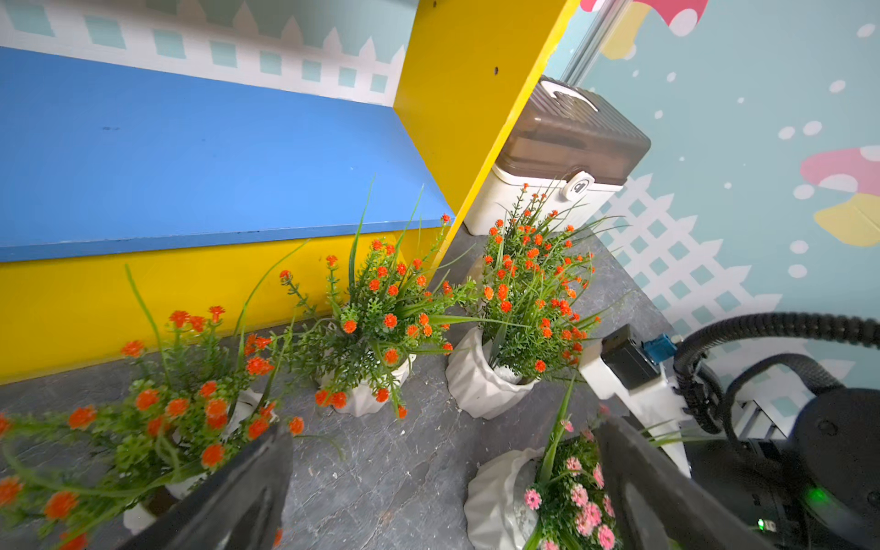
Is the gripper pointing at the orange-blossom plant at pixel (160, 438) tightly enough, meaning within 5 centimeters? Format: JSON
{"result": false}
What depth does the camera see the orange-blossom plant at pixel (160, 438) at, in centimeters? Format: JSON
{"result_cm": 13.7}
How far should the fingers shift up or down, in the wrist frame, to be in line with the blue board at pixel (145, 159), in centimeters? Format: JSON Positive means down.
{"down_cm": -5.2}
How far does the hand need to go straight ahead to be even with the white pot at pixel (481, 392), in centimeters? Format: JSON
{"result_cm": 16.8}
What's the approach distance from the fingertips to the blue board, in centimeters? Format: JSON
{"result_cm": 17.5}
